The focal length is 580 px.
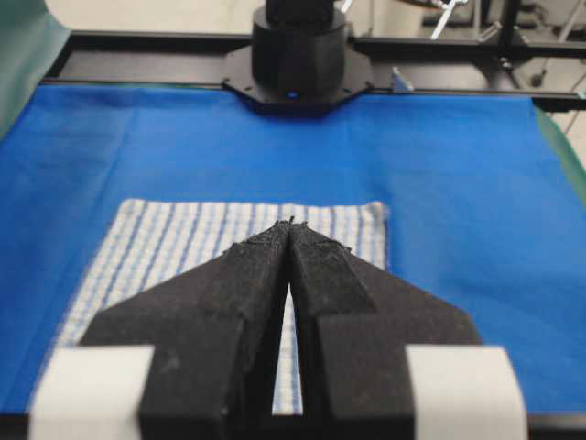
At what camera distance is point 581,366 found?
0.09m

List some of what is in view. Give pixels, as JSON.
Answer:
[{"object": "towel", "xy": [182, 244]}]
